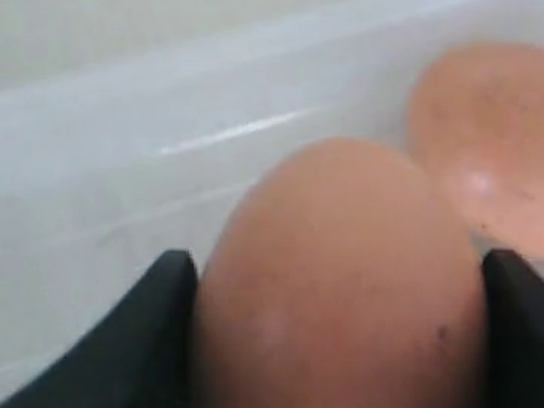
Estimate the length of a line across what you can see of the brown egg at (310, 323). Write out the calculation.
True size ≈ 3.8 cm
Edges: (192, 323), (484, 323)
Size in the image = 484 - 192 = 292 px
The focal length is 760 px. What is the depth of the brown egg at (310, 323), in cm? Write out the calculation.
Depth = focal length · true size / size in the image = 760 · 3.8 / 292 = 9.9 cm
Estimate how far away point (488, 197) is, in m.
0.165
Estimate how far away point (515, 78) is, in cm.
17.4
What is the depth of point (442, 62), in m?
0.187
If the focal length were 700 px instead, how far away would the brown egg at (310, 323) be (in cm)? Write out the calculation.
Depth = focal length · true size / size in the image = 700 · 3.8 / 292 = 9.1 cm
